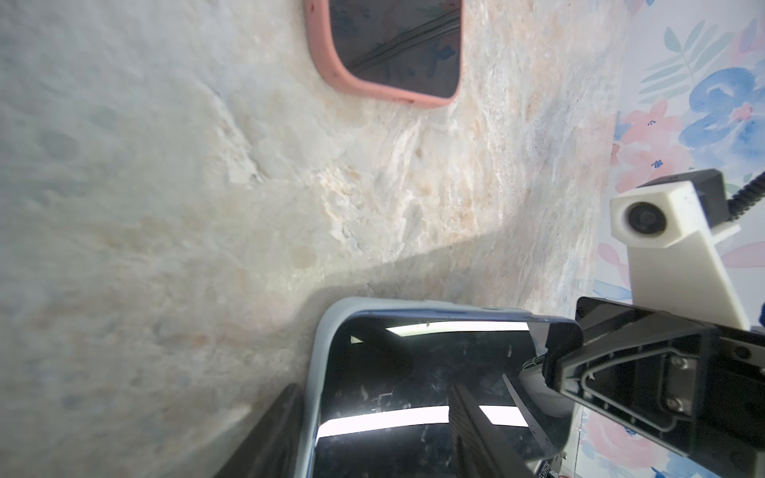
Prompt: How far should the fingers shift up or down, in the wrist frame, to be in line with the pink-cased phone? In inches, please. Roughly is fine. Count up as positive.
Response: 4

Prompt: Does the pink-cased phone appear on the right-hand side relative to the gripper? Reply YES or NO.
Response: NO

